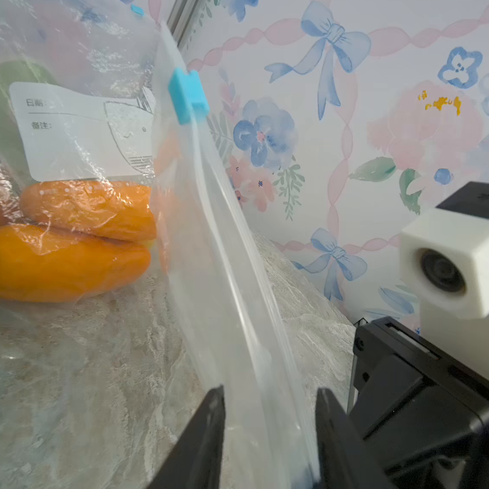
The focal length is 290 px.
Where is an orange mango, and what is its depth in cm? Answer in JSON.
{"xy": [26, 262], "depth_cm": 24.2}
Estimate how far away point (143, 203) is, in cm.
31.5
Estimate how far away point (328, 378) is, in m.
0.496
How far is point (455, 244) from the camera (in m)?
0.098
